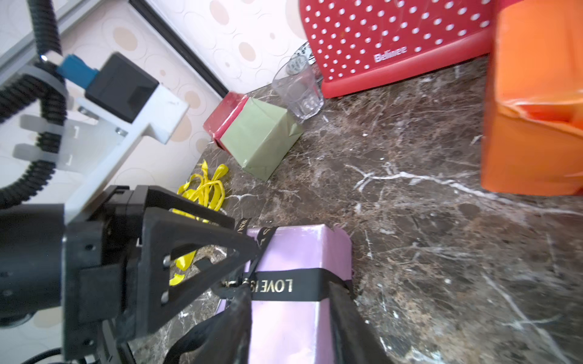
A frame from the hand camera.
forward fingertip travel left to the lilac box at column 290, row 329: 4 cm.
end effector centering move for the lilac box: 0 cm left, 10 cm down.
